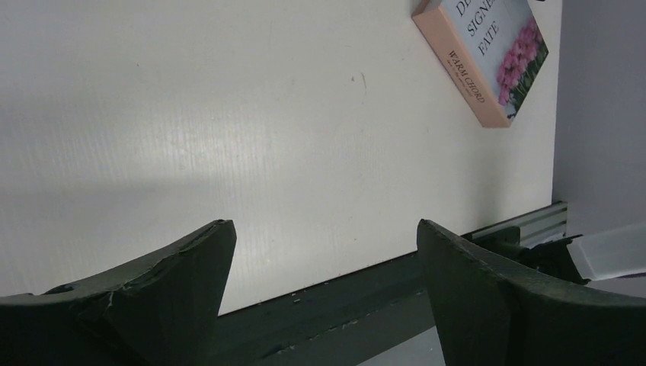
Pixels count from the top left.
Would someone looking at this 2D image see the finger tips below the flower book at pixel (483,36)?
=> yes
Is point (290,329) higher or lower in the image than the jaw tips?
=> lower
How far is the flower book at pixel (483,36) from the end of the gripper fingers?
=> 433 millimeters
